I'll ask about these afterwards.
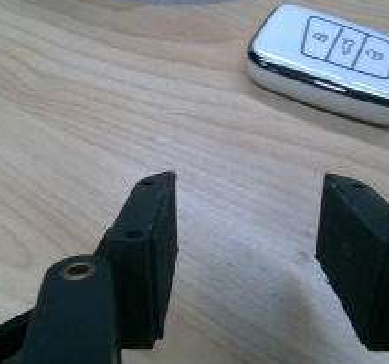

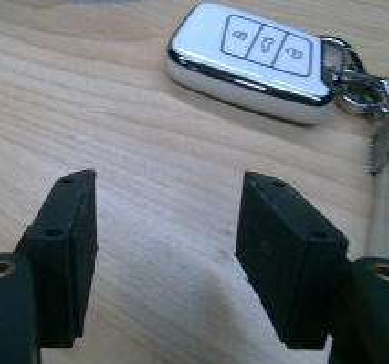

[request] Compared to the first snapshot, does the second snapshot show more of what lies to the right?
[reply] yes
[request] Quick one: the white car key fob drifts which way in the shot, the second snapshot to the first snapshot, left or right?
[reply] right
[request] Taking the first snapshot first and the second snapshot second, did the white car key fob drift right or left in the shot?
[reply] left
